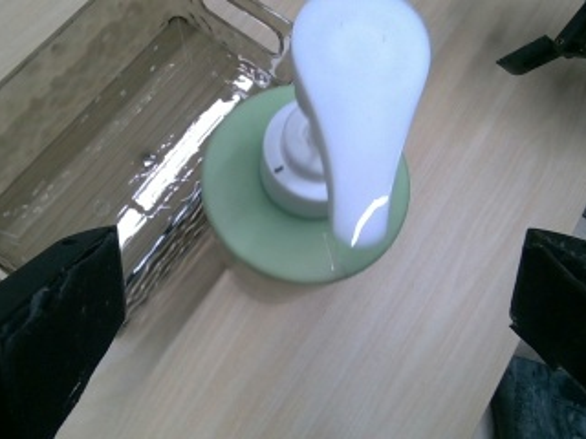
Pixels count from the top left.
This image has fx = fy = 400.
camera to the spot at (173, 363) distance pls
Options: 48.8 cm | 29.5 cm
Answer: 29.5 cm
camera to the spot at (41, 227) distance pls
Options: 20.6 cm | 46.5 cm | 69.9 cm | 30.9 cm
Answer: 30.9 cm
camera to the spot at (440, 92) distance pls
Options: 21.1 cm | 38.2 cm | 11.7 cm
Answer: 38.2 cm
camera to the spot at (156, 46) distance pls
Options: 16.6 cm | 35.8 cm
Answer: 35.8 cm
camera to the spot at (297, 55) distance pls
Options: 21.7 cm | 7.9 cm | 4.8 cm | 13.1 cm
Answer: 7.9 cm
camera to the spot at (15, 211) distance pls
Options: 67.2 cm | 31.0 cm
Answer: 31.0 cm
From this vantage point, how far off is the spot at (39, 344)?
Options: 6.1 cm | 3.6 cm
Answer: 6.1 cm
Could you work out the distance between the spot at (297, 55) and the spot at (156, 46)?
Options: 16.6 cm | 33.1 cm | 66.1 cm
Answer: 33.1 cm
